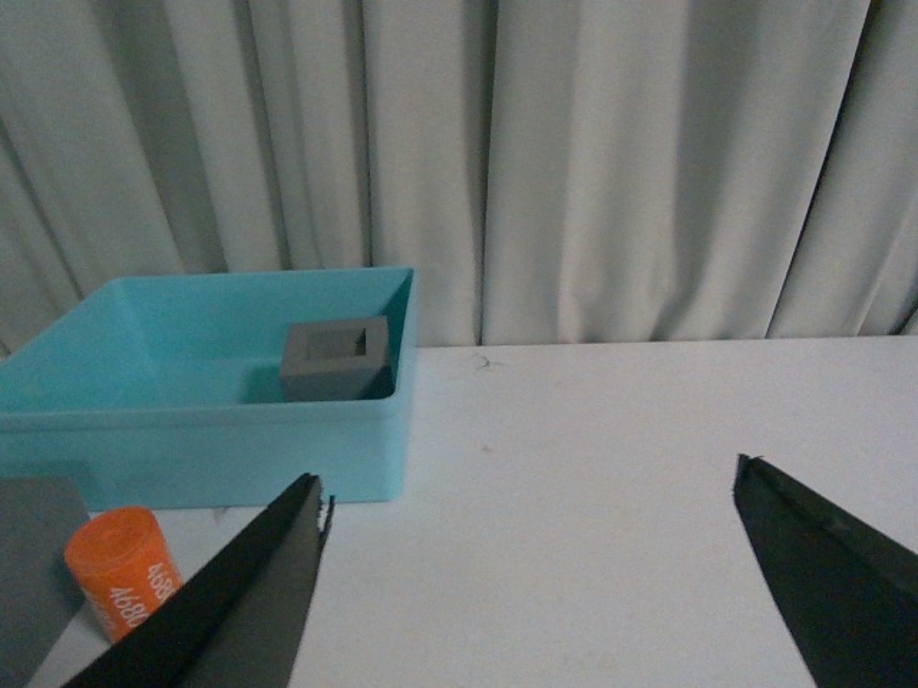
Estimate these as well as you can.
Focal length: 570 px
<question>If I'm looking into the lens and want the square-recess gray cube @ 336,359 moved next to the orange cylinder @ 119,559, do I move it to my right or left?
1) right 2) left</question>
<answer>1</answer>
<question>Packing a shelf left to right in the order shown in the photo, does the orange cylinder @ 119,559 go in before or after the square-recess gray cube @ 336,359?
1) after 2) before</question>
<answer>2</answer>
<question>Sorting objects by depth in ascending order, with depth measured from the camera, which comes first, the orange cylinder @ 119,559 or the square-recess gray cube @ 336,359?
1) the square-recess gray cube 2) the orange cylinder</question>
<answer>2</answer>
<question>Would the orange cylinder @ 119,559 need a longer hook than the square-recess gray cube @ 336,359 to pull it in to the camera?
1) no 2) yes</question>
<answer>1</answer>
